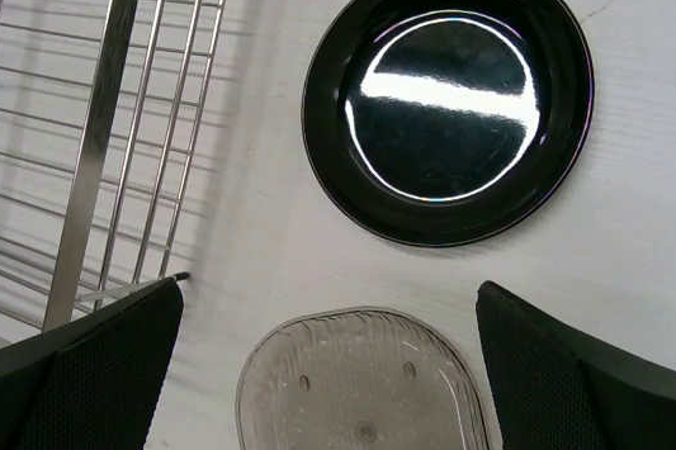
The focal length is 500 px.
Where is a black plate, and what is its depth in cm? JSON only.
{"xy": [448, 95], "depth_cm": 26.2}
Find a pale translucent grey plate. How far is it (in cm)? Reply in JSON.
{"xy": [364, 439], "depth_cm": 28.5}
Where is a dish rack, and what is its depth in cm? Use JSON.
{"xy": [83, 33], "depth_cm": 36.8}
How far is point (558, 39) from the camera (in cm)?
23.5
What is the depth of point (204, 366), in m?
0.326
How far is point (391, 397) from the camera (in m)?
0.280
